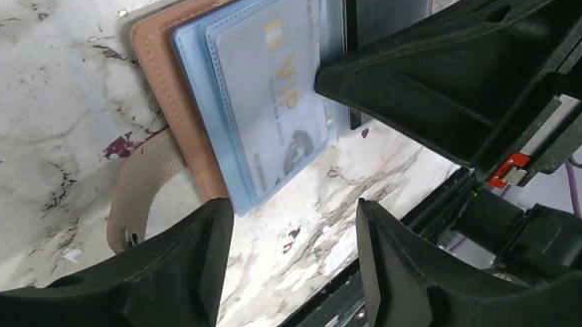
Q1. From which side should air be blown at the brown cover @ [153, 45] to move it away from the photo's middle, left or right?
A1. right

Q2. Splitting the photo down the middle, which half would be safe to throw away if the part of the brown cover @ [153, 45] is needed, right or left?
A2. right

